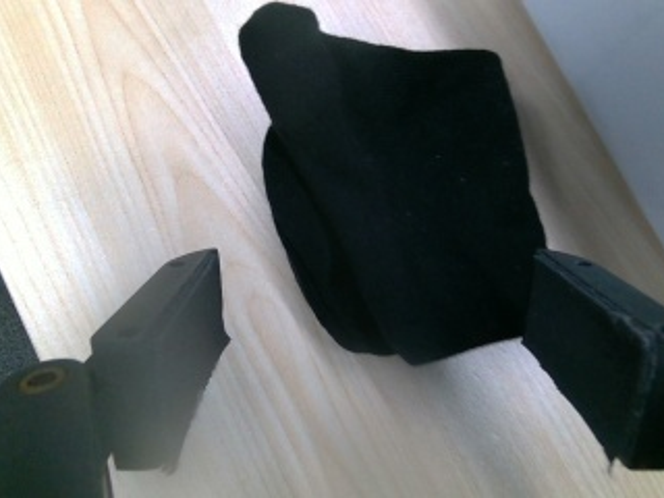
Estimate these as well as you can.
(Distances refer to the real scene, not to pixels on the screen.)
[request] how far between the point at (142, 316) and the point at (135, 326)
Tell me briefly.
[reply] I'd say 0.3 centimeters.
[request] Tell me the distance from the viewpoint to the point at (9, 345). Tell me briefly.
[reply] Approximately 22.3 centimeters.
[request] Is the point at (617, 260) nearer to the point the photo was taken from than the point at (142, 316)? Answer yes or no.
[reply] no
